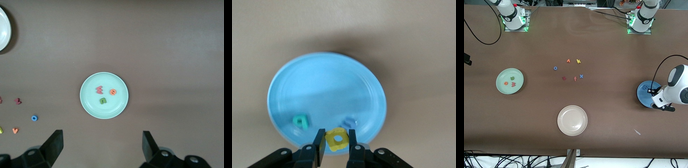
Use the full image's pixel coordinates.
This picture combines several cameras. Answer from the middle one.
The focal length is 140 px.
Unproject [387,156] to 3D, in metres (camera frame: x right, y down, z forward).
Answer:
(0.032, 0.054, 0.102)

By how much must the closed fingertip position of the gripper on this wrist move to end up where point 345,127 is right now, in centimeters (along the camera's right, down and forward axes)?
(1.1, 1.7, 9.2)

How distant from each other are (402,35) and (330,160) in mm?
286

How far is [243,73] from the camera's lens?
222 mm

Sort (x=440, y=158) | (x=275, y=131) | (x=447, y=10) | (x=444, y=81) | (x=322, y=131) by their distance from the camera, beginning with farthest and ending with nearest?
(x=440, y=158)
(x=275, y=131)
(x=444, y=81)
(x=447, y=10)
(x=322, y=131)

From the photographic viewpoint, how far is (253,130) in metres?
0.268

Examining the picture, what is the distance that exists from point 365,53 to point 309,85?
10.5cm

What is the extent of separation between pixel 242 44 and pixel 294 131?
6.63 inches

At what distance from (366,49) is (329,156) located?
0.775 feet

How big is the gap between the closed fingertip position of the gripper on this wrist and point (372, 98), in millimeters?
96

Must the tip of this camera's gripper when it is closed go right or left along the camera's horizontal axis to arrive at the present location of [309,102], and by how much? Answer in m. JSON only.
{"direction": "left", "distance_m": 0.053}

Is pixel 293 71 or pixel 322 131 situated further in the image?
pixel 293 71

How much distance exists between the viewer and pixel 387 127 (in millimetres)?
265

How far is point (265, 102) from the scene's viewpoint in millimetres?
244

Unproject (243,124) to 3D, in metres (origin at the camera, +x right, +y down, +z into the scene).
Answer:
(-0.197, 0.076, 0.262)

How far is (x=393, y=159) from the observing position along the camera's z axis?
0.099 meters

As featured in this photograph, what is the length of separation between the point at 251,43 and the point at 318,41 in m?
0.102

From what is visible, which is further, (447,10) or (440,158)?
(440,158)

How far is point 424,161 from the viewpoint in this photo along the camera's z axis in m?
0.303

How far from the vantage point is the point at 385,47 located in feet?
0.675

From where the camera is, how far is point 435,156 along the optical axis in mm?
296

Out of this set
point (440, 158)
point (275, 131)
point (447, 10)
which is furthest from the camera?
point (440, 158)

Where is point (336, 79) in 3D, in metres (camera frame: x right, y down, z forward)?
(-0.014, -0.011, 0.222)

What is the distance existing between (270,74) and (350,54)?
13.7cm

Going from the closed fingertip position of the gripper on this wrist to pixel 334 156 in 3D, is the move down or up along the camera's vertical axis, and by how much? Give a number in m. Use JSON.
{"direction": "down", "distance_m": 0.094}

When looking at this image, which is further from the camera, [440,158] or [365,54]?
[440,158]

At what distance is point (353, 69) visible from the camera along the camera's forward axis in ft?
0.682
